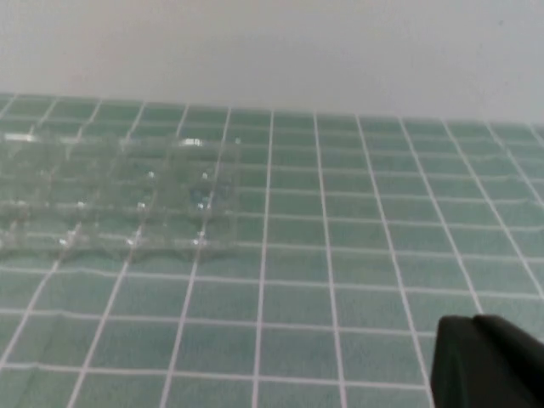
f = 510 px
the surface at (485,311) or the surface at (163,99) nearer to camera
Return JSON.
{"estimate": "surface at (485,311)"}
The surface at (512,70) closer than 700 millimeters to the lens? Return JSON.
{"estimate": true}
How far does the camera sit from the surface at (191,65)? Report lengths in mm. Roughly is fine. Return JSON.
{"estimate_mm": 565}
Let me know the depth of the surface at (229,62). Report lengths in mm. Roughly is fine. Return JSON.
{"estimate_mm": 562}
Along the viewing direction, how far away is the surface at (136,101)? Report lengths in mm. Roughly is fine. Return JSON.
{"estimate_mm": 585}
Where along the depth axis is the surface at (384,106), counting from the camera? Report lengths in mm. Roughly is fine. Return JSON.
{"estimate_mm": 593}
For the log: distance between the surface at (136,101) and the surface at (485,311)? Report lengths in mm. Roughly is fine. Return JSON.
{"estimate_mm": 423}
